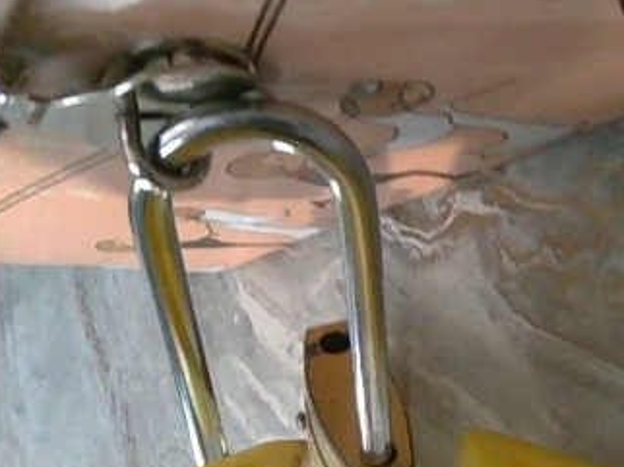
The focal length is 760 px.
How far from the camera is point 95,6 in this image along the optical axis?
0.210 feet

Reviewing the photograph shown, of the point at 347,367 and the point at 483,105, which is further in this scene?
the point at 347,367

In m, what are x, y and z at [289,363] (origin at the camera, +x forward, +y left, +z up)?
(0.161, 0.004, -0.027)

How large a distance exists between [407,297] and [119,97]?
6.6cm

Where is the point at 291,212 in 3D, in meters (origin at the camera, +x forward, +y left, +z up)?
(0.131, 0.003, 0.004)

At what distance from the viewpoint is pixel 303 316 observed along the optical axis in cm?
15.7

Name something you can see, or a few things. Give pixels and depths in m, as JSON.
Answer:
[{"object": "brass padlock", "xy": [357, 448], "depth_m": 0.109}]

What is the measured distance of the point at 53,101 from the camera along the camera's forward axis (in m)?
0.08

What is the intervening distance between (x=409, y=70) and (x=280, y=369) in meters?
0.10

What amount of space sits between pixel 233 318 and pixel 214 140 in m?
0.11

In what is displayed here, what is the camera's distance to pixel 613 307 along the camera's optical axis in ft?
0.30

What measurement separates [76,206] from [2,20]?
0.06m

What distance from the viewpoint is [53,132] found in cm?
8.9

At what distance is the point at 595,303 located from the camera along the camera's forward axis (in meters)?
0.09

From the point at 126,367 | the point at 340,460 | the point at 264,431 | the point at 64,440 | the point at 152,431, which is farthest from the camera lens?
the point at 64,440

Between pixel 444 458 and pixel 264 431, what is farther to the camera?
pixel 264 431

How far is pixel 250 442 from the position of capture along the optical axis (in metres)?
0.17

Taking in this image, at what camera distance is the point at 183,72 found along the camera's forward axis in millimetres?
71
